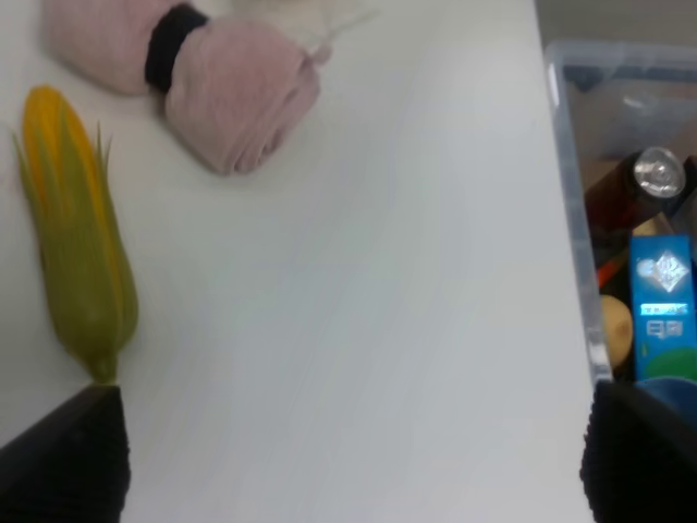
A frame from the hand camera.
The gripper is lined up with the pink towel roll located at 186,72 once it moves 9.3 cm to the left and 2.3 cm up.
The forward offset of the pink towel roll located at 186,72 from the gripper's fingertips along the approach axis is 32.7 cm.
